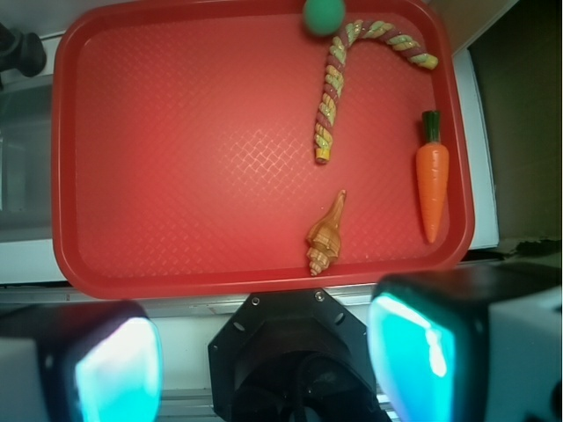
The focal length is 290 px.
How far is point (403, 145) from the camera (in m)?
0.297
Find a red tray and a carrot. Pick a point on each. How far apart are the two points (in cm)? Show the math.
Red tray: at (177, 158), depth ~ 29.7 cm
Carrot: at (431, 180), depth ~ 27.7 cm
Gap across the image ~ 25.4 cm
Depth gap = 29.7 - 27.7 = 2.0 cm
Distance = sqrt(gap across the image**2 + depth gap**2) = sqrt(25.4**2 + 2.0**2) = 25.5 cm
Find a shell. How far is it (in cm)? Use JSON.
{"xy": [325, 236], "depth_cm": 26.4}
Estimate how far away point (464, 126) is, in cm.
30.3
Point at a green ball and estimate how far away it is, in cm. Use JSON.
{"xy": [323, 14], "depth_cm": 27.3}
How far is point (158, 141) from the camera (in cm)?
29.8
